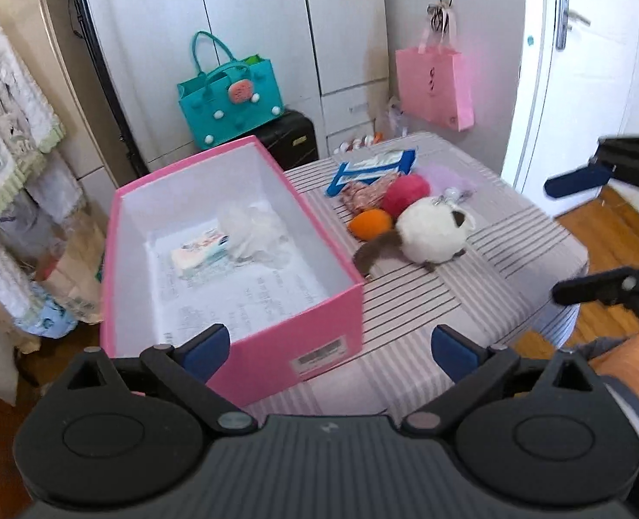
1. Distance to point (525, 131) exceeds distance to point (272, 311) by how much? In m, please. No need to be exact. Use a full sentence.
The front-to-back separation from point (272, 311) back to point (525, 131) is 0.47 metres.
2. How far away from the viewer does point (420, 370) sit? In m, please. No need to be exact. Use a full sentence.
The camera's distance to point (420, 370) comes out to 0.28 metres.
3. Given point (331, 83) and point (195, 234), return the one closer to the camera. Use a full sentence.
Of point (331, 83) and point (195, 234), nearest the camera position is point (195, 234).
